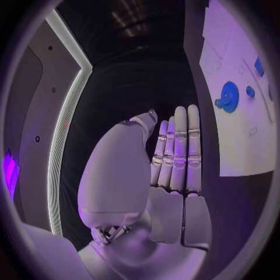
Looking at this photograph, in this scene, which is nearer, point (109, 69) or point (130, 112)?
point (130, 112)

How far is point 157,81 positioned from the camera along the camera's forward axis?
71.6cm

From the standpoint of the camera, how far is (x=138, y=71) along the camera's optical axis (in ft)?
2.727

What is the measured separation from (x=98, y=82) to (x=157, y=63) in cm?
95.2

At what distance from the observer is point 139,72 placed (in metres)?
0.818

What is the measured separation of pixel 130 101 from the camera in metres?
0.769

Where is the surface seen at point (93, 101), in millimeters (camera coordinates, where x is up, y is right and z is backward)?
(464, -696, -987)

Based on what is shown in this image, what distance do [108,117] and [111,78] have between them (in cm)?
53.8

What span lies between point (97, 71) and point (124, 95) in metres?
1.029

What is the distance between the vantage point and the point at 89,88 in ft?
3.676

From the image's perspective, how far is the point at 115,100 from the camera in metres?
0.840

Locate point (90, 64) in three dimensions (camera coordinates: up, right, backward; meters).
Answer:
(1.296, -1.080, -1.171)

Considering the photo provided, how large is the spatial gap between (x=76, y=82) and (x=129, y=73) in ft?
3.814

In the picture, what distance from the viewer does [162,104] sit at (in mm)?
639

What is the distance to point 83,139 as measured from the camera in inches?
35.76

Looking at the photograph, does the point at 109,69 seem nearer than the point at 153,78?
No

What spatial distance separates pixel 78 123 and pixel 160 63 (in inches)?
53.95

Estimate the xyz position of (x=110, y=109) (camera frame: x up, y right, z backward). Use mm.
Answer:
(279, -346, -835)

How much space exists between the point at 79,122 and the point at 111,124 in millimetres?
706

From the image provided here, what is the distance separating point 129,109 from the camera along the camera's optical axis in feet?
2.461
